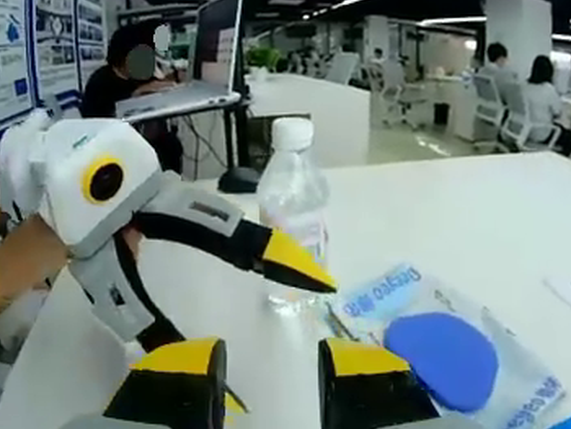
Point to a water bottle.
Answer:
(296, 214)

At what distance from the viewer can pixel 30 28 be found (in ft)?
5.618

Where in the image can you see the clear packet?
[447,353]

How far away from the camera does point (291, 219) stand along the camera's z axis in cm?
26.6

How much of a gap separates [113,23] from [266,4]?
2441 mm

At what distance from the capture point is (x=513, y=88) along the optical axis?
8.234ft

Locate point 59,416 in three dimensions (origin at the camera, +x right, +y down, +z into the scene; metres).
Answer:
(-0.172, 0.164, 0.193)

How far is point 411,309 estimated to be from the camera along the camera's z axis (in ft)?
0.967

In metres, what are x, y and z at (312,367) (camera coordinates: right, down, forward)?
(0.023, 0.126, 0.264)

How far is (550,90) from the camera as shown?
7.876 ft

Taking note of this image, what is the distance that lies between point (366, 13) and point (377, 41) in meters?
0.544

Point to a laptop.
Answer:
(185, 92)

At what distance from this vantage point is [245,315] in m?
0.322

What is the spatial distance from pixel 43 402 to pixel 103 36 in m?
4.377

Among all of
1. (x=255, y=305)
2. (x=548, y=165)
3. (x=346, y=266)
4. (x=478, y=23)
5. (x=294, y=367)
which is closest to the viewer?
(x=294, y=367)

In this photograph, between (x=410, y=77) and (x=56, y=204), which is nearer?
(x=56, y=204)

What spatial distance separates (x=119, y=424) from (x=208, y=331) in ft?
0.843

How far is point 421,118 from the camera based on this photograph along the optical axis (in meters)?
4.633

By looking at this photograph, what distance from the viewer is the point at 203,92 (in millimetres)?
751

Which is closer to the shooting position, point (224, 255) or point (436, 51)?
point (224, 255)
